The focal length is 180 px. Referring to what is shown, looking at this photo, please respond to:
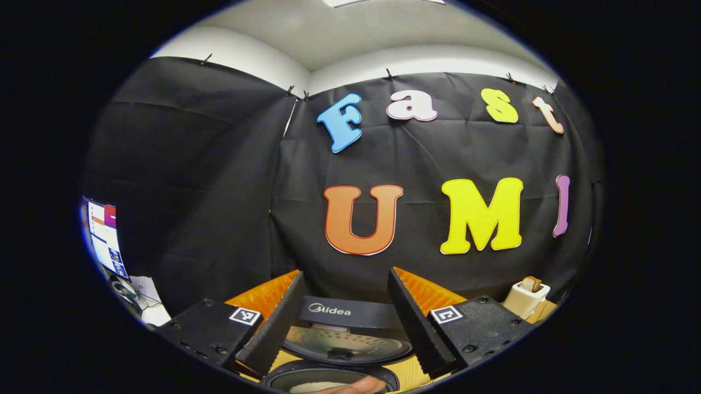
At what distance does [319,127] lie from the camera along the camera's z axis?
805 mm

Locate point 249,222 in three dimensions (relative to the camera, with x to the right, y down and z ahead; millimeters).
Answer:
(-435, 118, 659)

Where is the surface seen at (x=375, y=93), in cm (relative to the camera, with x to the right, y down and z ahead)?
(12.8, -59.1, 70.9)

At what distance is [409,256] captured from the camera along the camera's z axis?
0.541m

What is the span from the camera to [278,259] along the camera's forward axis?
70.0cm

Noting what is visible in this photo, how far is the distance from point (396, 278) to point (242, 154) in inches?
31.69

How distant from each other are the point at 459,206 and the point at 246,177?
86.0cm

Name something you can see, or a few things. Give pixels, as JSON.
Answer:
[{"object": "rice cooker", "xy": [339, 349]}]

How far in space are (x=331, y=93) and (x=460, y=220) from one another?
95.3 cm

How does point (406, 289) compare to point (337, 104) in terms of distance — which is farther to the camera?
point (337, 104)

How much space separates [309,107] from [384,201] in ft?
2.485

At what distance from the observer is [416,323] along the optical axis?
6.6 cm

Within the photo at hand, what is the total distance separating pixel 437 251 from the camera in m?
0.516

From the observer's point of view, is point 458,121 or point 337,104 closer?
point 458,121

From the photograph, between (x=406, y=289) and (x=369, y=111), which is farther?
(x=369, y=111)

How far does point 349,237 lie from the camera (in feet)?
2.015

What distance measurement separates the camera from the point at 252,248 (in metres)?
0.647

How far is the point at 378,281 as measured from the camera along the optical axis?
54.7 cm
